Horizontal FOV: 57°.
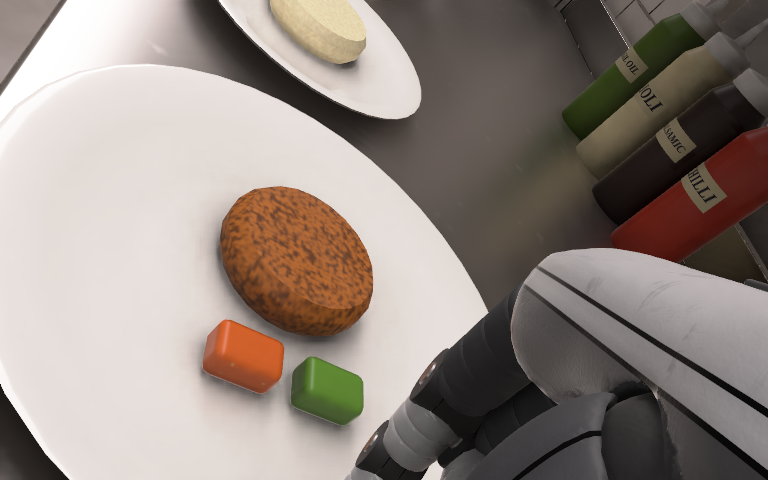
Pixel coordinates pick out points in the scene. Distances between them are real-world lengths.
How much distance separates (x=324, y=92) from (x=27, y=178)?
0.225 m

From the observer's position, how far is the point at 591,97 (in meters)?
0.822

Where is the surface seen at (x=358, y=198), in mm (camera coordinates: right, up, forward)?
(-15, 24, 408)

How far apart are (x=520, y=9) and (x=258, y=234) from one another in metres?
0.881

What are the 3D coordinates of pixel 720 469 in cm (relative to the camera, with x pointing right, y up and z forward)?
(3.1, -2.1, 6.5)

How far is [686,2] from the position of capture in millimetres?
1035

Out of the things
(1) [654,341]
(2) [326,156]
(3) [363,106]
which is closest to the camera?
(1) [654,341]

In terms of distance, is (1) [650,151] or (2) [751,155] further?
(1) [650,151]

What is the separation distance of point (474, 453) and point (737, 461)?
10.2cm

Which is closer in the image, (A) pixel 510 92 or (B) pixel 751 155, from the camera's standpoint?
(B) pixel 751 155

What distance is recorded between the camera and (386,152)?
499 millimetres

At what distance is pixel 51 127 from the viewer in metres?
0.282

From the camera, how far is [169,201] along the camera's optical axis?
0.315 m

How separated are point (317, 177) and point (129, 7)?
0.485ft

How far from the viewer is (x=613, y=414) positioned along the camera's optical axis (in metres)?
0.085

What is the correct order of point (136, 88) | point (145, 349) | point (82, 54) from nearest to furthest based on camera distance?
1. point (145, 349)
2. point (136, 88)
3. point (82, 54)

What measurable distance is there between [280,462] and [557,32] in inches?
40.36

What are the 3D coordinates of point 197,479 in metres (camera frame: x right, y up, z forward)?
(-0.062, -0.080, 0.235)

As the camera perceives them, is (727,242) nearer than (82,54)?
No

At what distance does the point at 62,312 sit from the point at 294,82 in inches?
10.81

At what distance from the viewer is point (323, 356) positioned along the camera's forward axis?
318 mm

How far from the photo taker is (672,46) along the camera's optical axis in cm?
76.4

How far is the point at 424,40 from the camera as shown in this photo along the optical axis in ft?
2.294
